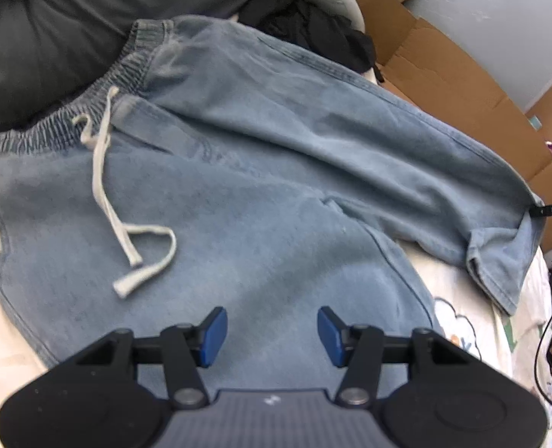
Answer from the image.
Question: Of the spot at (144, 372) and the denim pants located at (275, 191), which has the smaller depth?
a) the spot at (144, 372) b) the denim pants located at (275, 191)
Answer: a

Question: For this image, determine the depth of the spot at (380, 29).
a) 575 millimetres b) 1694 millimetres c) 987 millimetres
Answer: a

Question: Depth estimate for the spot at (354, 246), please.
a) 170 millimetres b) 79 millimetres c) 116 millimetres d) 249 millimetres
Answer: d

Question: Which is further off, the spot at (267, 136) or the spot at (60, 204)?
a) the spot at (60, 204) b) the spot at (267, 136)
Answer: b

